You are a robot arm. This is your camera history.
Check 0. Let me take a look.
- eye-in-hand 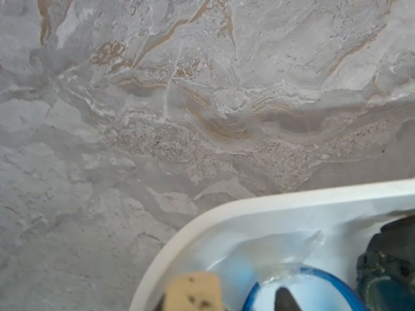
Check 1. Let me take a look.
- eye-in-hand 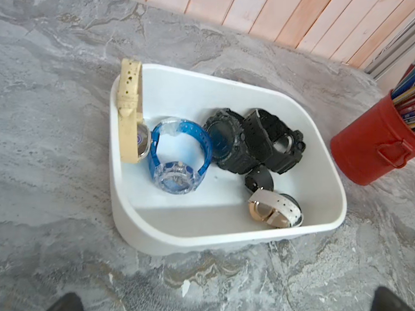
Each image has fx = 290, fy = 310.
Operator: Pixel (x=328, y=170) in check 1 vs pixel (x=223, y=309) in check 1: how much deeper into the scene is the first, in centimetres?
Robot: approximately 6.0 cm
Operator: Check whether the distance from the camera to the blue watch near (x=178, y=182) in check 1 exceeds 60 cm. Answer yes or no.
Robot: no
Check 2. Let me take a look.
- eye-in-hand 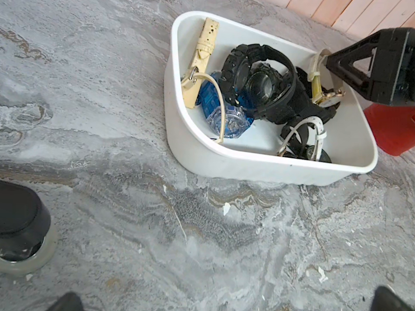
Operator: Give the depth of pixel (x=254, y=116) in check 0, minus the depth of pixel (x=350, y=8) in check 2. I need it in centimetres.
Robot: -38.5 cm
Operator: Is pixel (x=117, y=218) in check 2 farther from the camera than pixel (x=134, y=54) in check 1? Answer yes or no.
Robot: no
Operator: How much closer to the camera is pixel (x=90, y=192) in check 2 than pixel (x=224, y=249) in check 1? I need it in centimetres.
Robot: 5.1 cm
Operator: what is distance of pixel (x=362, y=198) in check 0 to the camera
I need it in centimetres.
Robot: approximately 11.0 cm
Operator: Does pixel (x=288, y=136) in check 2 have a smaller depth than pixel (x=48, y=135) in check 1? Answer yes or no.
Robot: no
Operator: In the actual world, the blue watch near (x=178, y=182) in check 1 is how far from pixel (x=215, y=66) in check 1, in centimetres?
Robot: approximately 21.9 cm
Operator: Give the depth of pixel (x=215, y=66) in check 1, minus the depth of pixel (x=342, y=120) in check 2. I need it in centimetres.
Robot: 7.4 cm
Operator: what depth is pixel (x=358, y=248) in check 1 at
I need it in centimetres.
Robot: approximately 37.3 cm
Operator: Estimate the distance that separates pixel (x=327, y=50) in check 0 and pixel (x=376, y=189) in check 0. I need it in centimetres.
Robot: approximately 12.8 cm
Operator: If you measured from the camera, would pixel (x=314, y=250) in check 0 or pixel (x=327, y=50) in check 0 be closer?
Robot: pixel (x=314, y=250) in check 0
